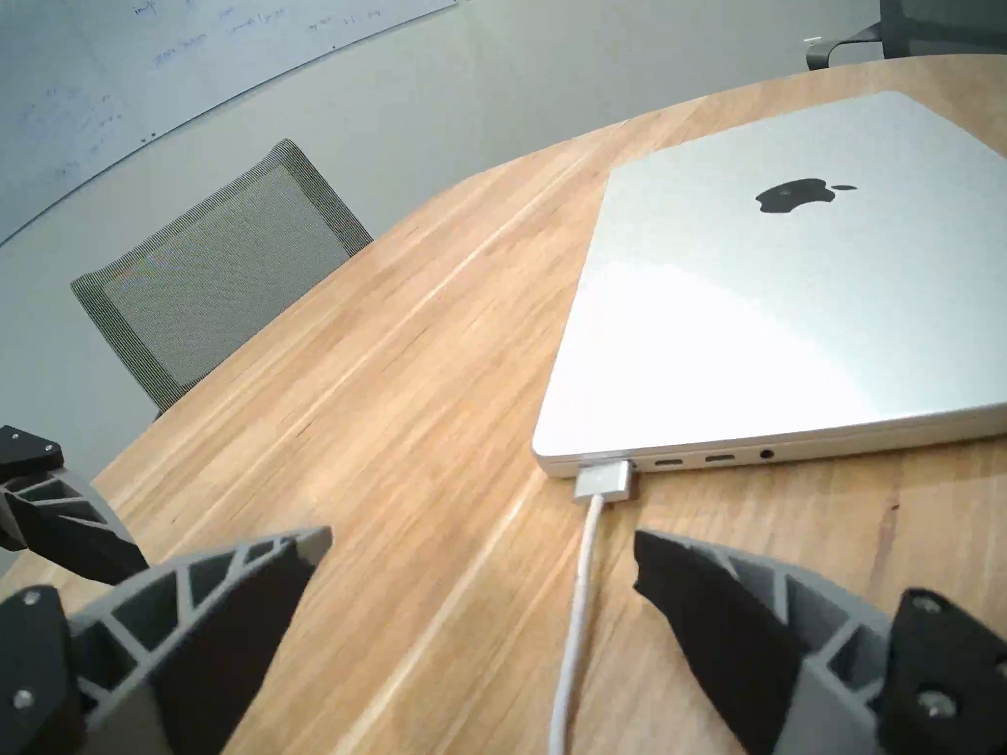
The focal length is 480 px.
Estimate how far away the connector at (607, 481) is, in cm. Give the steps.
Real span ≈ 1.7 cm
Endpoints: (575, 481), (632, 481)
Apparent span = 632 - 575 = 57 px
Distance from the camera = focal length * real span / apparent span = 480 * 1.7 / 57 = 14.3 cm
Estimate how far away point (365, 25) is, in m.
1.824
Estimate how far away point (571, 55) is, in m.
2.060
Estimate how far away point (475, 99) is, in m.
2.266
